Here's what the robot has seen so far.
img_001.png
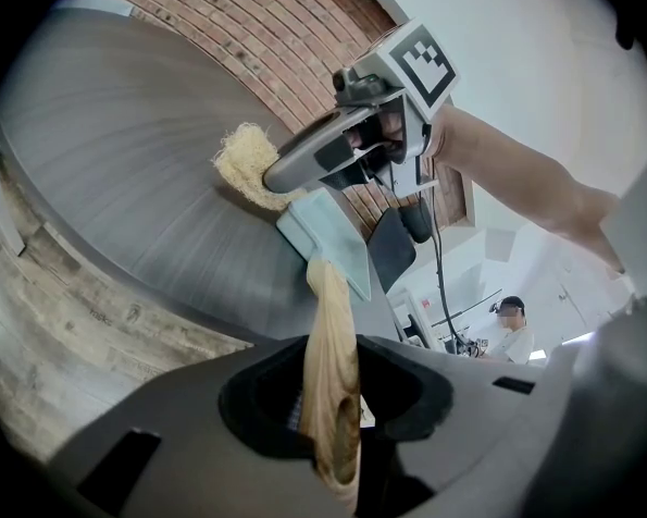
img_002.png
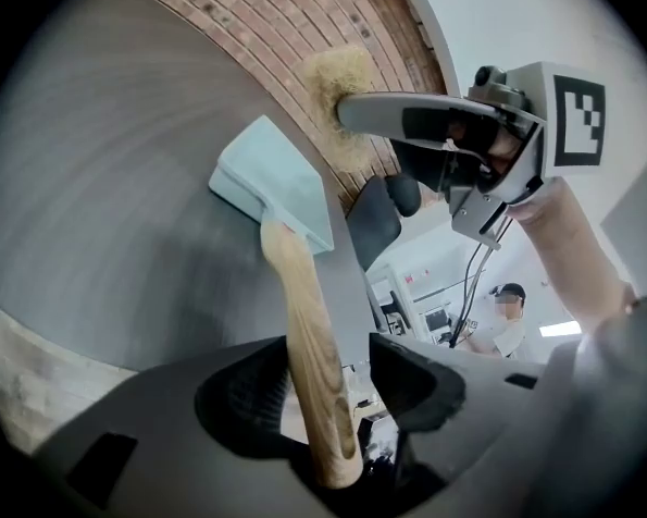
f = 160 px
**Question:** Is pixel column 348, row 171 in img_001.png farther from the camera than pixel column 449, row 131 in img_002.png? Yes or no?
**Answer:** Yes

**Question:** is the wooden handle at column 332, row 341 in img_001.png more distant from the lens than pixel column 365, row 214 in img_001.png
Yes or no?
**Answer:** No

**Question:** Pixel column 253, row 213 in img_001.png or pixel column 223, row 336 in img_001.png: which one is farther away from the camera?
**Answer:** Pixel column 253, row 213 in img_001.png

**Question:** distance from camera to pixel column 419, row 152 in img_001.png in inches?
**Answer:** About 4.5 inches

